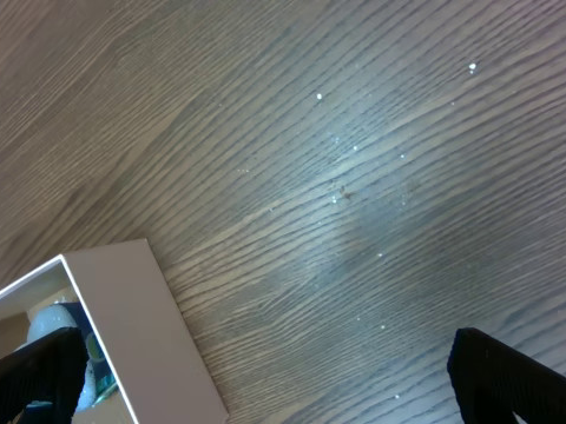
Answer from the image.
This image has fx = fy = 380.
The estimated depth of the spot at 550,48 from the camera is 27.7 cm.
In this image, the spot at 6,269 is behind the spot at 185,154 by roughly 6.5 cm.
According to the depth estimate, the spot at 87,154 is 38.2 cm from the camera.
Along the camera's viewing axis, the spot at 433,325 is 30.5 cm out.
